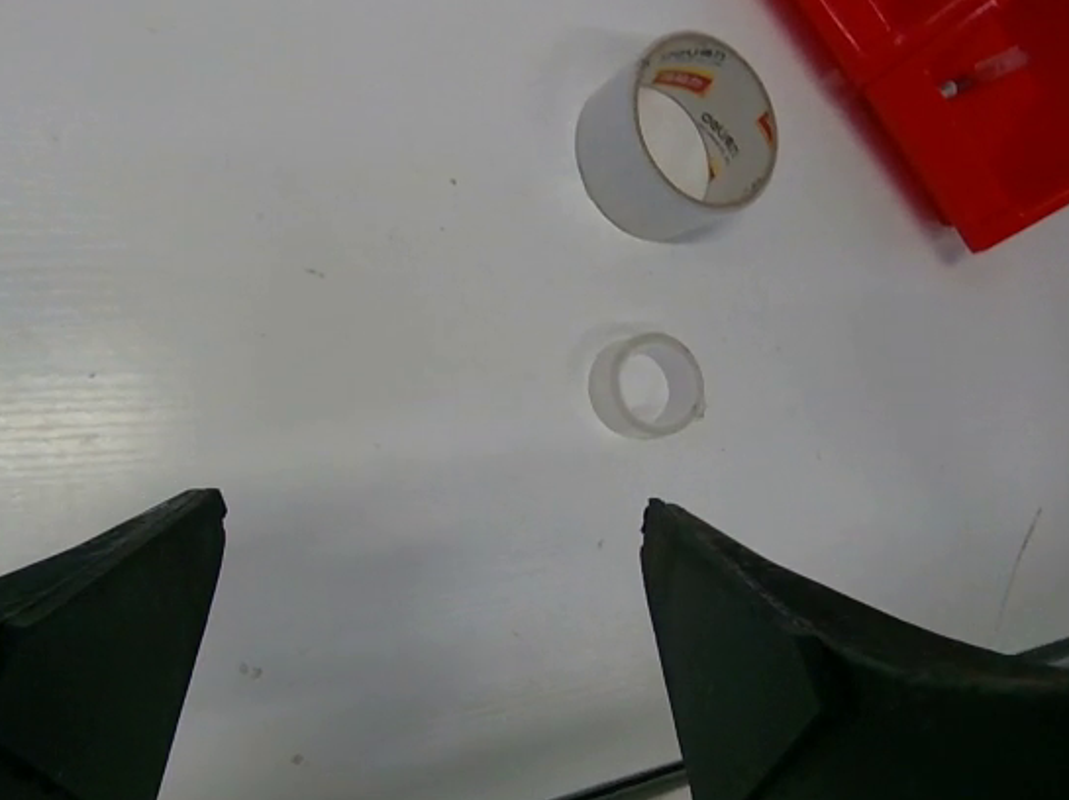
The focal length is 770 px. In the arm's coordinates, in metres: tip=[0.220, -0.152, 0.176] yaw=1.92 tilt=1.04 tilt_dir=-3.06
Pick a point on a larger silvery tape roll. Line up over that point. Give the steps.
Larger silvery tape roll: at (687, 75)
Where the gripper would land: (270, 507)
Gap right in the image: about 0.188 m
Gap up in the image: about 0.212 m
Image right, in the arm's axes = (cos(yaw), sin(yaw)) = (cos(1.92), sin(1.92)) = (-0.342, 0.940)
Image up, in the arm's axes = (-sin(yaw), cos(yaw)) = (-0.940, -0.342)
Move = gap right * image right + gap up * image up = 0.188 * (-0.342, 0.940) + 0.212 * (-0.940, -0.342) = (-0.264, 0.104) m
New position = tip + move = (0.220, -0.152) + (-0.264, 0.104) = (-0.044, -0.048) m
Distance to move = sqrt((-0.264)^2 + 0.104^2) = 0.284 m
Lined up to begin with (within 0.02 m)? 0.284 >= 0.02, so no
